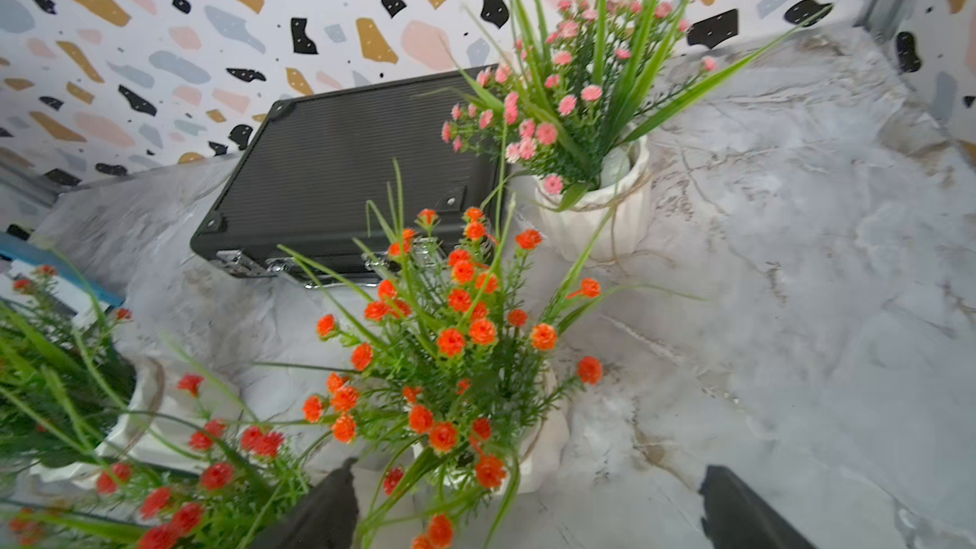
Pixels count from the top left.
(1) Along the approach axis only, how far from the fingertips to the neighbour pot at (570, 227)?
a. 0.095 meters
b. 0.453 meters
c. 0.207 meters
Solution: c. 0.207 meters
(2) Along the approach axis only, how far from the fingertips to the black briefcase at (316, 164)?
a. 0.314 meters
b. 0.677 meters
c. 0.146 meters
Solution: a. 0.314 meters
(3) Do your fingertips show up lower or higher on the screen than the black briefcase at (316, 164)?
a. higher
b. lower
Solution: b. lower
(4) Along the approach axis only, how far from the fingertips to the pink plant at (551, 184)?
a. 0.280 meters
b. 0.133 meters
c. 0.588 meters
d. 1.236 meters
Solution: b. 0.133 meters
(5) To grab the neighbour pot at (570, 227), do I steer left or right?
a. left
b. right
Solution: b. right
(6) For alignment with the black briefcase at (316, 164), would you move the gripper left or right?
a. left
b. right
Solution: a. left
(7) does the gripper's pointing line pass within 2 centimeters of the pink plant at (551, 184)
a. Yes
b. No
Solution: b. No
